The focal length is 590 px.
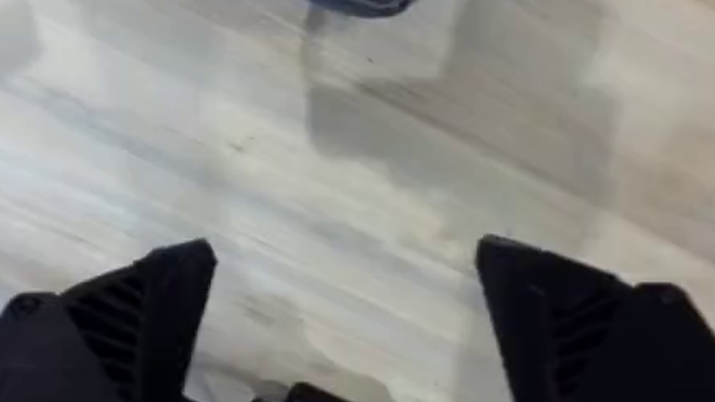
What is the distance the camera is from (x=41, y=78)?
0.41 metres

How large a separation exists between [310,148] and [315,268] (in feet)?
0.32

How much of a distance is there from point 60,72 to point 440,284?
311 millimetres

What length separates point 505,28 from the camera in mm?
373

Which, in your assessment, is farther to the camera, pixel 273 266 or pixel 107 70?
pixel 273 266

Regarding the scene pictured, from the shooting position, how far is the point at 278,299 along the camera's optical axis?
465 mm

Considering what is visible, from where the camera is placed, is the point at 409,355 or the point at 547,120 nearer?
the point at 547,120

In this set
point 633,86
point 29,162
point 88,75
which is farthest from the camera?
point 29,162

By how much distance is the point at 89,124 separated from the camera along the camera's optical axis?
0.42 metres

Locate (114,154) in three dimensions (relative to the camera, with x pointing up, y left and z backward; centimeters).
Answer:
(3.4, 17.7, -42.8)

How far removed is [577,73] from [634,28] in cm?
4.0

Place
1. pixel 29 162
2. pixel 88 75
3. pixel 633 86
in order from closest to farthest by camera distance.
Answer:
pixel 633 86, pixel 88 75, pixel 29 162

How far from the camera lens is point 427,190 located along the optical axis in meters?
0.42

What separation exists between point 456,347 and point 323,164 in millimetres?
182

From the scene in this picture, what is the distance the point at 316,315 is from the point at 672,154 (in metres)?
0.28

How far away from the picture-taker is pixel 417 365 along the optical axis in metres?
0.48

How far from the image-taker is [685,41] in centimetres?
36.8

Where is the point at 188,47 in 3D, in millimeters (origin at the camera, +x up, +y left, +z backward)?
(102, 112, -394)

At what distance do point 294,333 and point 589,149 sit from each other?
10.26 inches

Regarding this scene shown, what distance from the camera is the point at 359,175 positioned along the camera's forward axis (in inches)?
16.51

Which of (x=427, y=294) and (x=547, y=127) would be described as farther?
(x=427, y=294)

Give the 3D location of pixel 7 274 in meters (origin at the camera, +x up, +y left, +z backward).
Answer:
(-0.061, 0.287, -0.476)

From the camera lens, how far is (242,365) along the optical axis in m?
0.49
